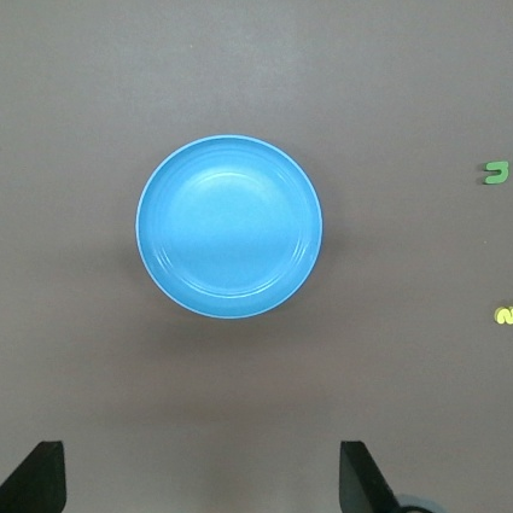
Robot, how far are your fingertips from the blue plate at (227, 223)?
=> 0.37 m
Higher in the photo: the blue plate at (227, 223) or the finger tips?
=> the blue plate at (227, 223)
